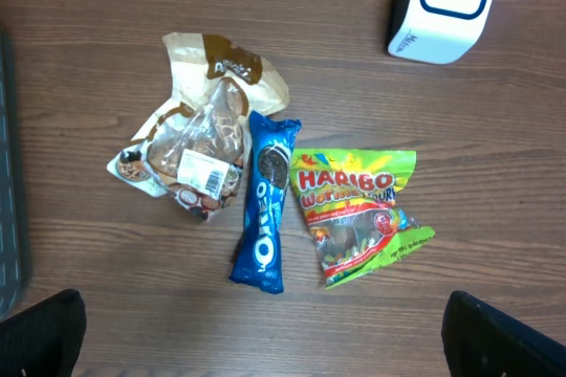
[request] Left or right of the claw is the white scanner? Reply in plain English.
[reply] For alignment with the white scanner, the direction of travel is right.
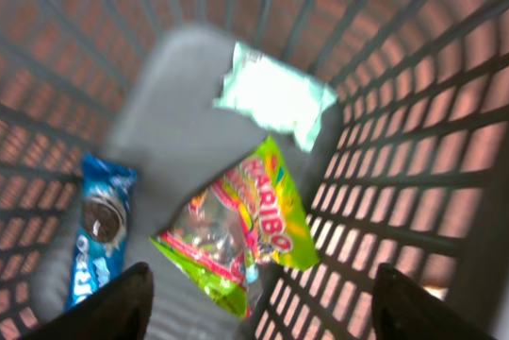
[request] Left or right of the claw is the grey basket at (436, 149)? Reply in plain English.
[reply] For alignment with the grey basket, the direction of travel is right.
